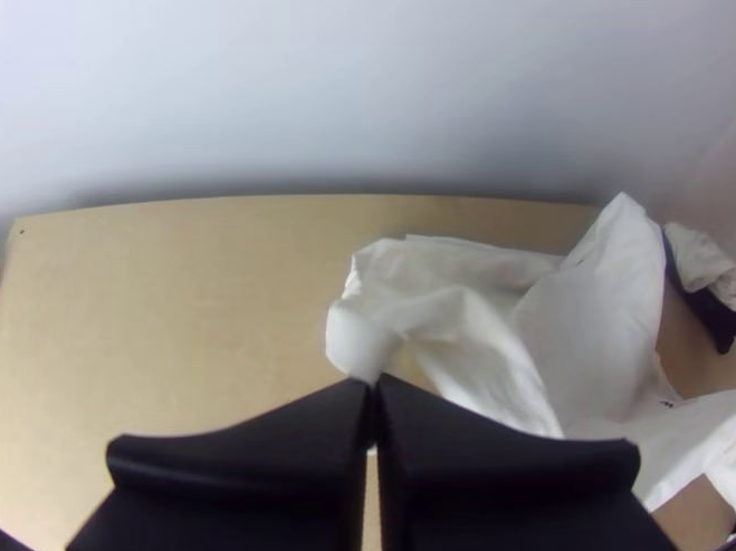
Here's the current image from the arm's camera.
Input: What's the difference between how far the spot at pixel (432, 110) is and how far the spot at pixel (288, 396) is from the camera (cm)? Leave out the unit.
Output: 20.5
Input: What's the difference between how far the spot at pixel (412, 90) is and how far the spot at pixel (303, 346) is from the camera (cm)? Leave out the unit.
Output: 13.9
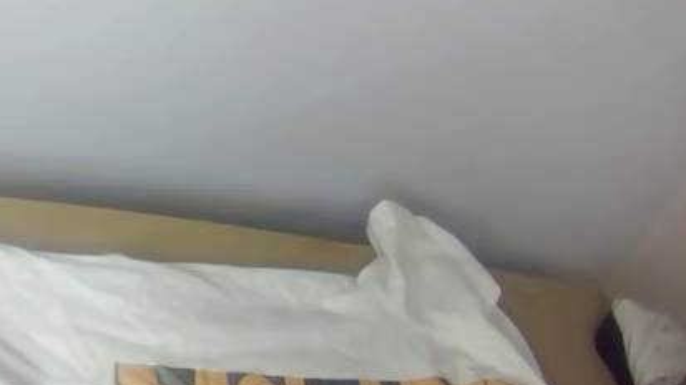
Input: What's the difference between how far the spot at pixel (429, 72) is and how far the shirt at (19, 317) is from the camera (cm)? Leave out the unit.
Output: 30.4
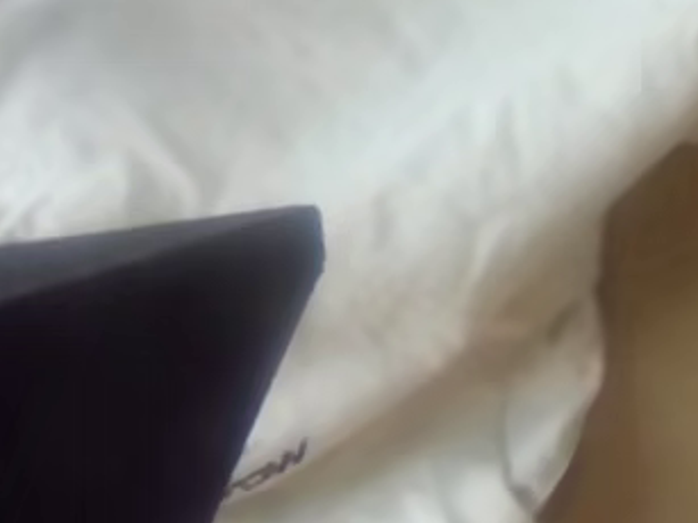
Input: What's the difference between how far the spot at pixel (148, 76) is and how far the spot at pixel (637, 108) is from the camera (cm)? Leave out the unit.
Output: 15.9
